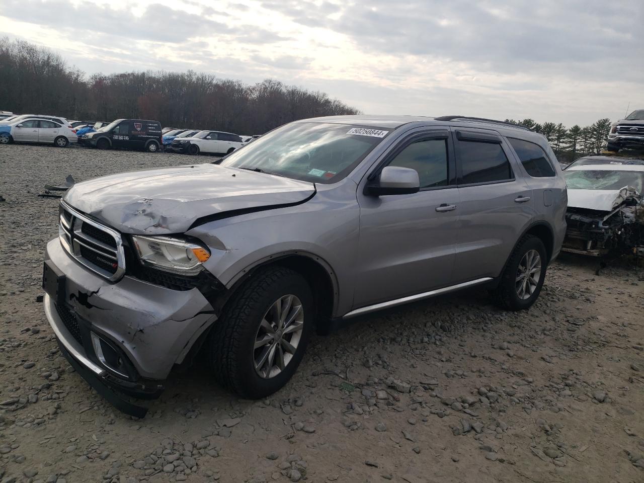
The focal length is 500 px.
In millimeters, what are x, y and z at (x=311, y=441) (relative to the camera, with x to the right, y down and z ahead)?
(-59, 1154, 2873)

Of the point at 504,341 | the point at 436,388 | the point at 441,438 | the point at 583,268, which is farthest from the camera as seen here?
the point at 583,268

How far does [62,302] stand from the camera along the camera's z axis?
2.92 m

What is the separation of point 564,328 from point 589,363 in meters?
0.83

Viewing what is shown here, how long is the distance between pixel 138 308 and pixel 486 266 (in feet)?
10.7

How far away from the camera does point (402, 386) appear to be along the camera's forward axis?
3559 mm

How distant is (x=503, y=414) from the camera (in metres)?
3.35

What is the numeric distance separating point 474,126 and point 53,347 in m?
3.99

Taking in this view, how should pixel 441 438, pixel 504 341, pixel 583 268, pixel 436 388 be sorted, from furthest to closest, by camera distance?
1. pixel 583 268
2. pixel 504 341
3. pixel 436 388
4. pixel 441 438

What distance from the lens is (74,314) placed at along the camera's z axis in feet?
9.32

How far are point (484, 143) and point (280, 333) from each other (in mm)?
2818

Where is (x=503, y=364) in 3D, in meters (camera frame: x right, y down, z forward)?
(1.51, 1.02, 4.13)

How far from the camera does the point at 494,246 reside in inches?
184

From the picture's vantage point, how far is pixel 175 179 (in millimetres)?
3344

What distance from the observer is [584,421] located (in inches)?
132

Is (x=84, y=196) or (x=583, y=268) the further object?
(x=583, y=268)

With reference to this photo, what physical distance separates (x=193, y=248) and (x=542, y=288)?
17.3ft

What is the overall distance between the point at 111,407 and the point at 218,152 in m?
28.2

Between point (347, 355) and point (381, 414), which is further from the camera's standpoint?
point (347, 355)

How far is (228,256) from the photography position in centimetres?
272

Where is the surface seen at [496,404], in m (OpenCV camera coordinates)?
(1.21, 1.14, 3.47)

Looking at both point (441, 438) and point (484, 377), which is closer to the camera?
point (441, 438)

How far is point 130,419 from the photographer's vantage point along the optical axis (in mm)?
2887
